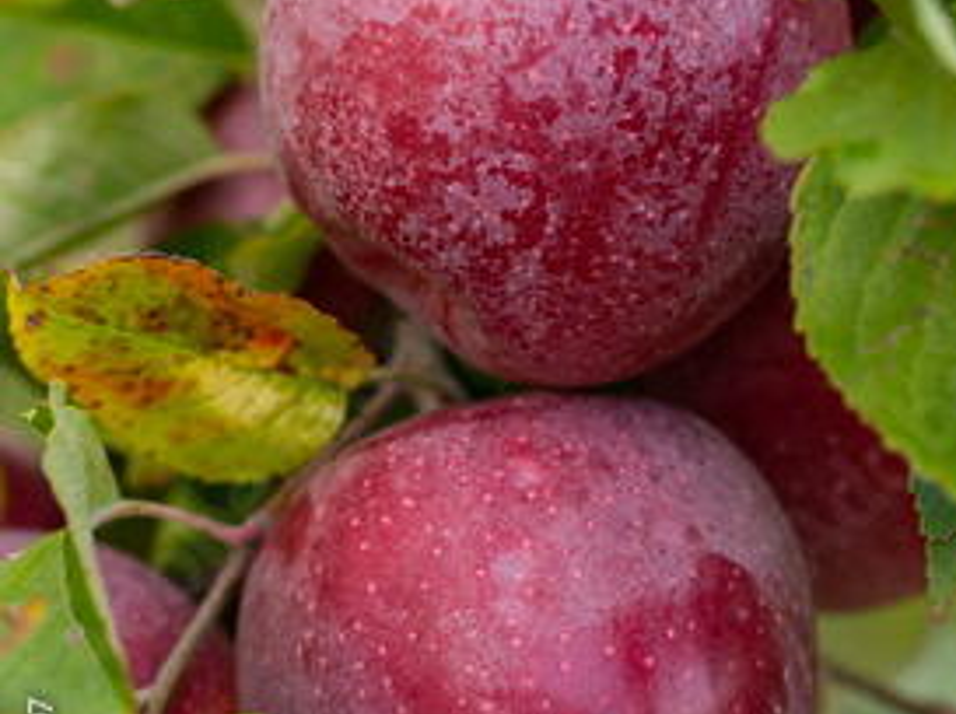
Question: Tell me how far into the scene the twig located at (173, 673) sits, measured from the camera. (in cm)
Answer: 34.3 centimetres.

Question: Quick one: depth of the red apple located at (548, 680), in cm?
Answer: 32.2 centimetres.

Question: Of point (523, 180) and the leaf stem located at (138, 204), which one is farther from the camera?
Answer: The leaf stem located at (138, 204).

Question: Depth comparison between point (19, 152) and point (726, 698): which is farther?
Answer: Point (19, 152).

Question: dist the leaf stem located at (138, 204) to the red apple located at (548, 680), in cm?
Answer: 13.1 centimetres.

